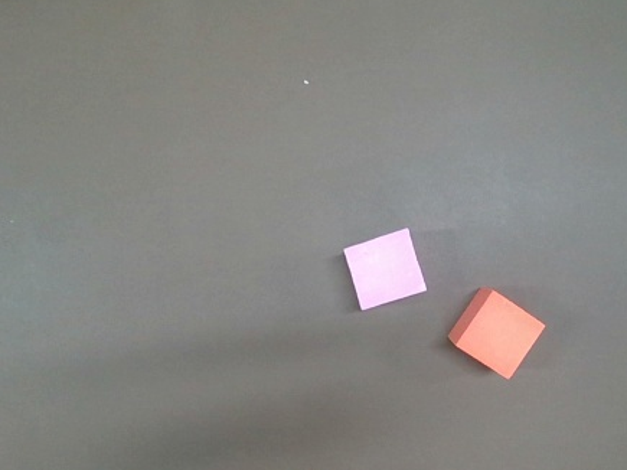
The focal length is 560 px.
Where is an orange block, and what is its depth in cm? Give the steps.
Position in the image: (493, 329)
Endpoints: (477, 359), (514, 304)
Apparent size = √((514 - 477)² + (359 - 304)²) = 66 px
Real size ≈ 6.1 cm
Depth = focal length × real size / apparent size = 560 × 6.1 / 66 = 51.8 cm
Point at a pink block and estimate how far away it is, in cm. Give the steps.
Position in the image: (384, 267)
Endpoints: (352, 279), (416, 259)
Apparent size = √((416 - 352)² + (279 - 259)²) = 67 px
Real size ≈ 6.2 cm
Depth = focal length × real size / apparent size = 560 × 6.2 / 67 = 51.8 cm
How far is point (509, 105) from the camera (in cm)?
55.6
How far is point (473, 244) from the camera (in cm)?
56.8
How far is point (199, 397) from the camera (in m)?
0.589
